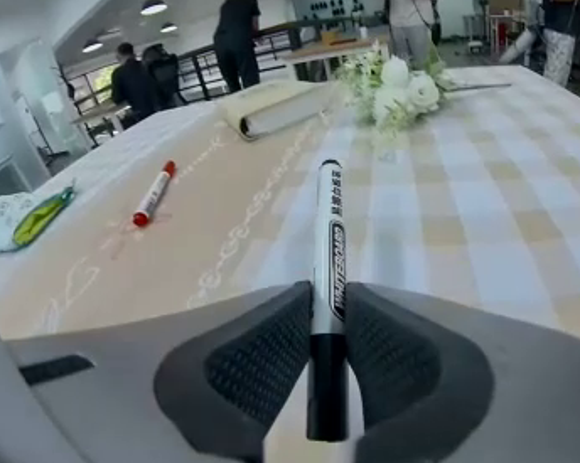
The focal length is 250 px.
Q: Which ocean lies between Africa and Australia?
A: The Indian Ocean.
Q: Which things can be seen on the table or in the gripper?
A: Two markers, white flowers, a book-like object, a checked cloth, and a green and white item.
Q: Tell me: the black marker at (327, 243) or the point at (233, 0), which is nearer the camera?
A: The black marker at (327, 243).
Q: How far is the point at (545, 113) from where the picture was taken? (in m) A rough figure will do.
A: About 0.22 metres.
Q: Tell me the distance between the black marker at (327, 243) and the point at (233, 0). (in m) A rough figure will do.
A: About 2.63 metres.
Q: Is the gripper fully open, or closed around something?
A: The gripper is closed around something.
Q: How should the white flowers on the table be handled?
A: Gently, by the stems, without crushing the petals.
